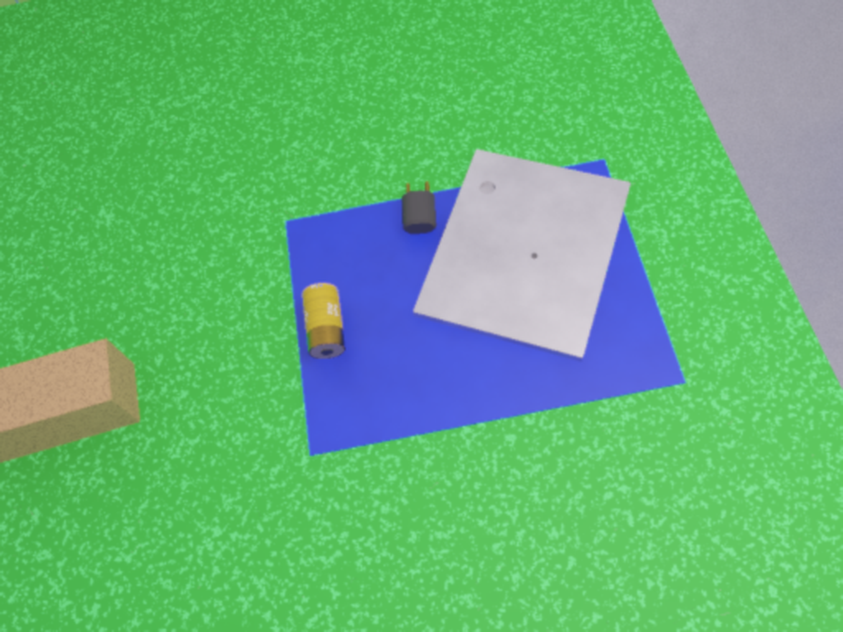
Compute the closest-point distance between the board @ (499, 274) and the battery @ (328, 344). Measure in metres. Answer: 0.065 m
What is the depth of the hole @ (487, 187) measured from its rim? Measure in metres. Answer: 0.007 m
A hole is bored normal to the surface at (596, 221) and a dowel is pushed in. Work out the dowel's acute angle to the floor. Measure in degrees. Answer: 90°
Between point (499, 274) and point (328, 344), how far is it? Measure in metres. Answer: 0.170 m
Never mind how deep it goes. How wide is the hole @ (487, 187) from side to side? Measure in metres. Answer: 0.016 m
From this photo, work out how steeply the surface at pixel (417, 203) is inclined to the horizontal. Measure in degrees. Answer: 1°
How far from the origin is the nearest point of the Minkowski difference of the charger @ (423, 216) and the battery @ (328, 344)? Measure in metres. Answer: 0.089 m
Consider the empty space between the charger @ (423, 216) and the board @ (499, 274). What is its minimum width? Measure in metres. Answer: 0.009 m
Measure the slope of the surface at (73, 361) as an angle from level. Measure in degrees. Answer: 0°
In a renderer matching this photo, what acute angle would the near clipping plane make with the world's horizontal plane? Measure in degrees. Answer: 27°
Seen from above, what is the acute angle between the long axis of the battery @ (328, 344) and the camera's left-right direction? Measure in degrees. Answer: 81°
